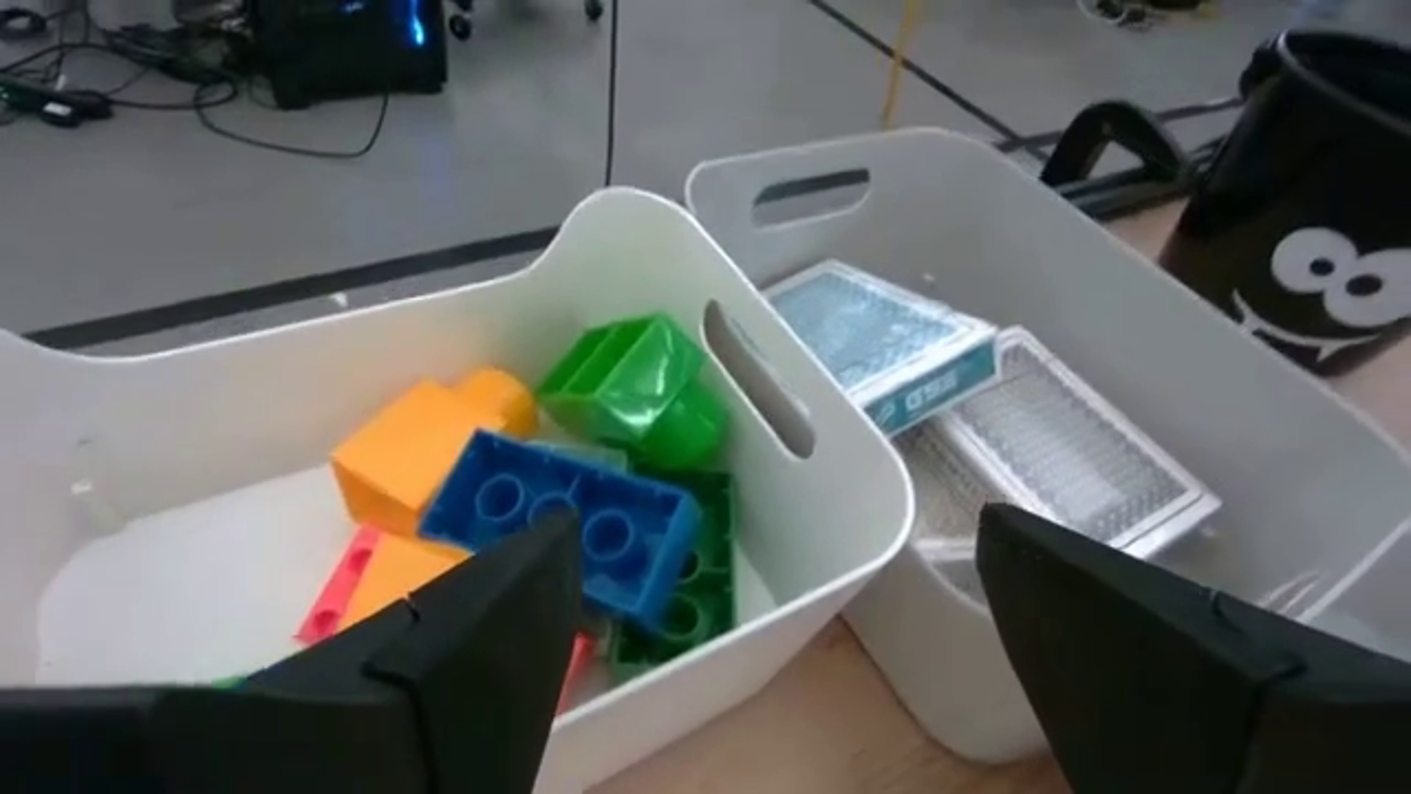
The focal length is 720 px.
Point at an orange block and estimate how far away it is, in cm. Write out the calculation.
Position in the image: (393, 459)
Edge pixels: (354, 516), (458, 397)
Apparent size = √((458 − 354)² + (516 − 397)²) = 158 px
Actual size ≈ 4.4 cm
Depth = focal length × actual size ÷ apparent size = 720 × 4.4 ÷ 158 = 20.1 cm
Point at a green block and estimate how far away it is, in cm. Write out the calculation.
Position in the image: (625, 395)
Edge pixels: (601, 442), (696, 347)
Apparent size = √((696 − 601)² + (442 − 347)²) = 134 px
Actual size ≈ 3.7 cm
Depth = focal length × actual size ÷ apparent size = 720 × 3.7 ÷ 134 = 19.9 cm
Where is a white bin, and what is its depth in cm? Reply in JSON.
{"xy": [957, 228], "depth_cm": 29.2}
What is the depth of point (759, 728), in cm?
19.7
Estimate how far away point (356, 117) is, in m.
1.887
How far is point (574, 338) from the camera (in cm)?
23.6
